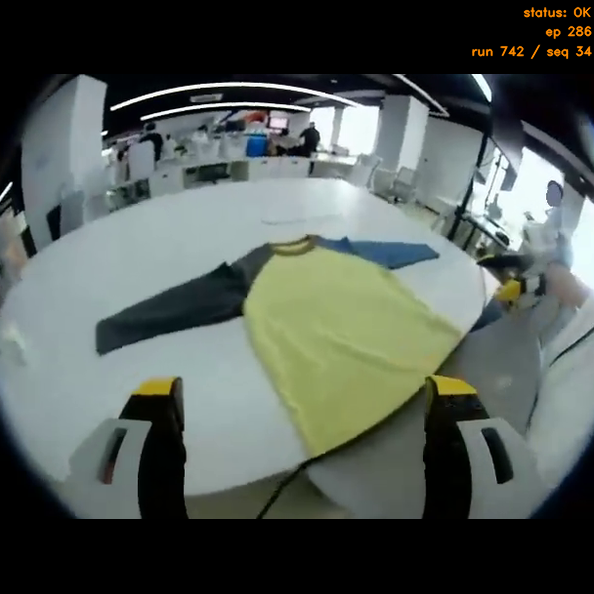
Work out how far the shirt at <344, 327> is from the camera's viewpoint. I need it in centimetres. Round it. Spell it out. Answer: thirty-four centimetres
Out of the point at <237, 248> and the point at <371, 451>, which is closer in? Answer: the point at <371, 451>
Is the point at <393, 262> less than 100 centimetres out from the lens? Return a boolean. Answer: true
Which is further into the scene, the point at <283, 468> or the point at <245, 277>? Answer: the point at <245, 277>
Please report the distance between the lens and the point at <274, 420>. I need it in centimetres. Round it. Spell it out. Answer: twenty-two centimetres
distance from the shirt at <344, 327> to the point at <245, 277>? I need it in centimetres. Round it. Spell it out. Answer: twenty-one centimetres
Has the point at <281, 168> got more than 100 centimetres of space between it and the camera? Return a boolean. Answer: true
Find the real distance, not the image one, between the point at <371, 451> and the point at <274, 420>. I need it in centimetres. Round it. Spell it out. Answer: thirteen centimetres
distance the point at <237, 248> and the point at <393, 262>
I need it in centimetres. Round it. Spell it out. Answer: forty centimetres
